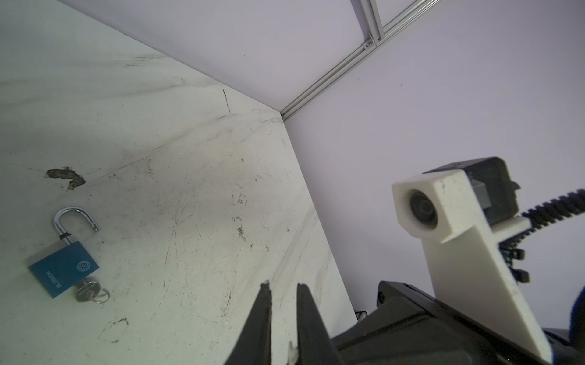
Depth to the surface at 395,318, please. About 0.113m.
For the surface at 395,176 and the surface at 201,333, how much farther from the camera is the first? About 0.351m.
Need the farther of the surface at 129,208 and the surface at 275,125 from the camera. The surface at 275,125.
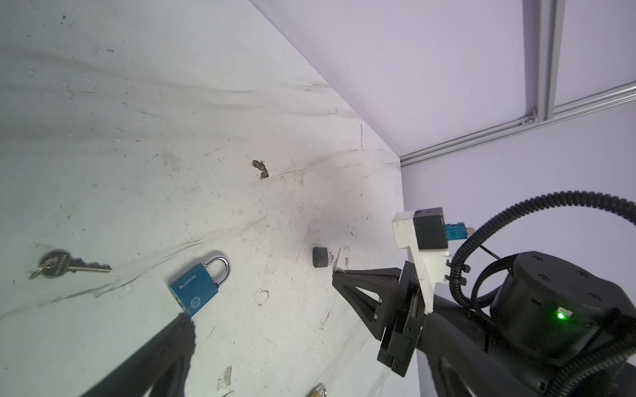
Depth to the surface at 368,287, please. About 0.259m.
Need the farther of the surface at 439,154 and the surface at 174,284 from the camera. The surface at 439,154.
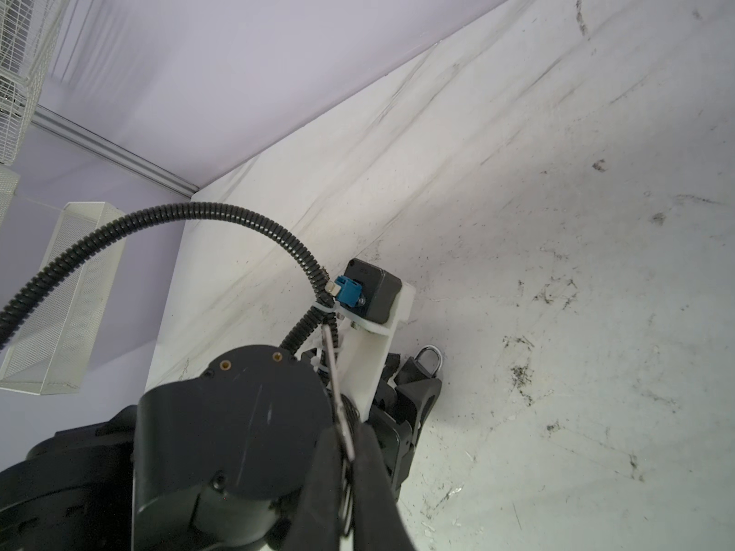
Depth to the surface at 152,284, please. About 0.725m.
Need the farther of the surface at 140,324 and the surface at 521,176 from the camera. The surface at 140,324.
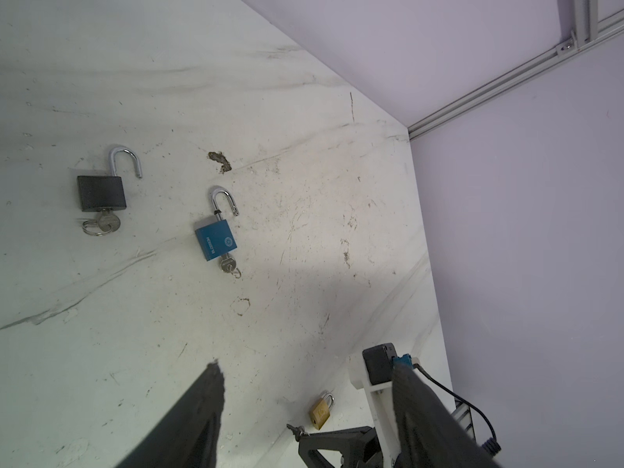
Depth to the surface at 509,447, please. About 0.614m.
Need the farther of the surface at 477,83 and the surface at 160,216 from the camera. The surface at 477,83.
